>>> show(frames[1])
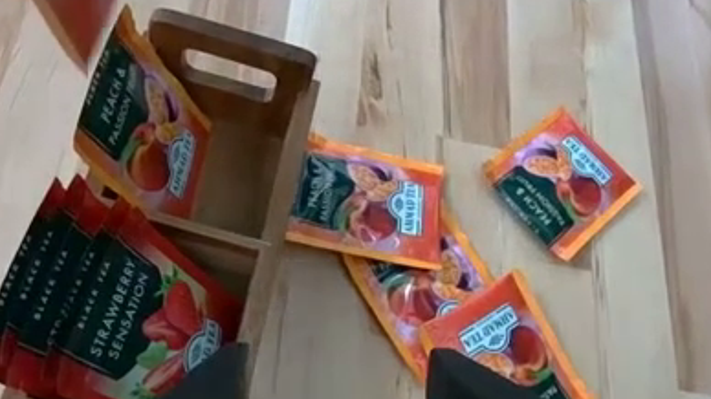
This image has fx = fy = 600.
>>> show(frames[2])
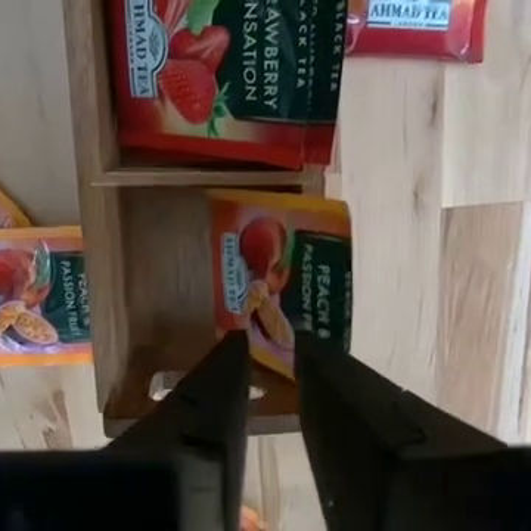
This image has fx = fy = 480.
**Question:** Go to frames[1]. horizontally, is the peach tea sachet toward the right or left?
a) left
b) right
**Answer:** b)

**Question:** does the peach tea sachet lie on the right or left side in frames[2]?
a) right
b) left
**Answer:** b)

